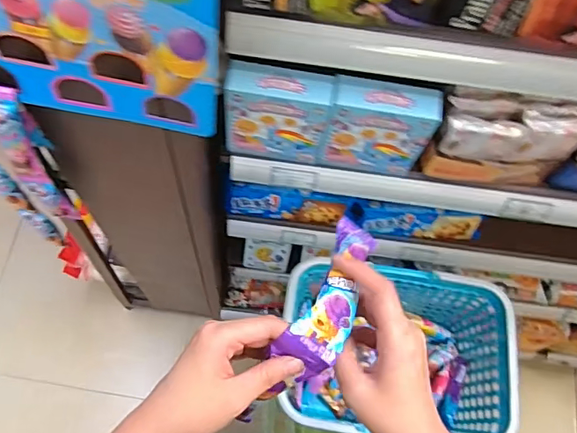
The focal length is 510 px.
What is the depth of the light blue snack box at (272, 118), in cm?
62.9
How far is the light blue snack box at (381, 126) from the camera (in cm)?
62.7
